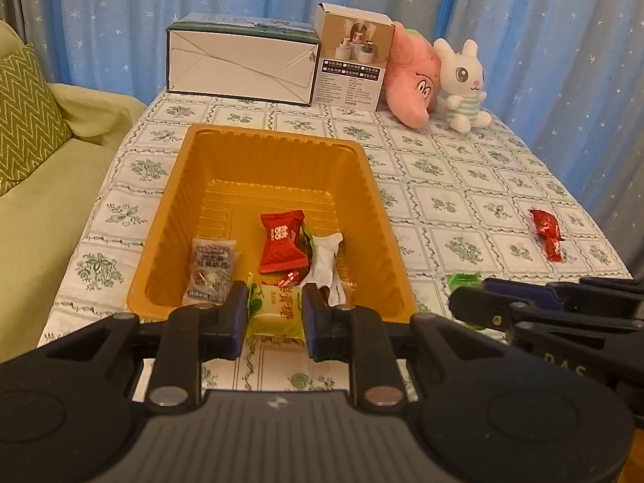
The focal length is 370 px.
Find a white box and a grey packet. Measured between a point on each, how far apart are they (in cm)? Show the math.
White box: at (242, 63), depth: about 62.0 cm
Grey packet: at (210, 270), depth: about 32.0 cm
Gap in the image plane: about 30.6 cm
Depth gap = 62.0 - 32.0 = 30.0 cm
Distance = sqrt(gap in the image plane^2 + depth gap^2) = sqrt(30.6^2 + 30.0^2) = 42.9 cm
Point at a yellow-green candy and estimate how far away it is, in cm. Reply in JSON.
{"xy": [276, 316], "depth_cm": 13.3}
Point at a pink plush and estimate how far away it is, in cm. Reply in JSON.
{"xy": [414, 78], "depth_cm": 65.7}
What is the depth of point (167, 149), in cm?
49.7
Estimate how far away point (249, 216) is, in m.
0.416
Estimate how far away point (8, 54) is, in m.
0.906
